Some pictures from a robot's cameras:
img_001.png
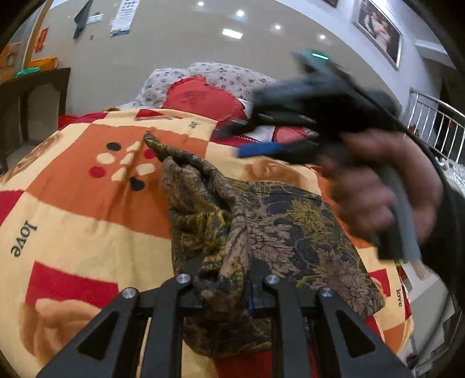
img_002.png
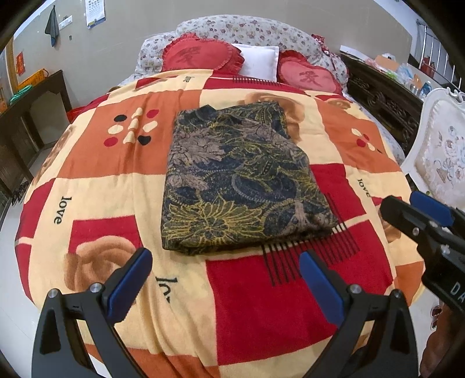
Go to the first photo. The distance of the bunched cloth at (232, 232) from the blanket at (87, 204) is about 21.6 cm.
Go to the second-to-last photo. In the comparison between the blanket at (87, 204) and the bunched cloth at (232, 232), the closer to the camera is the bunched cloth.
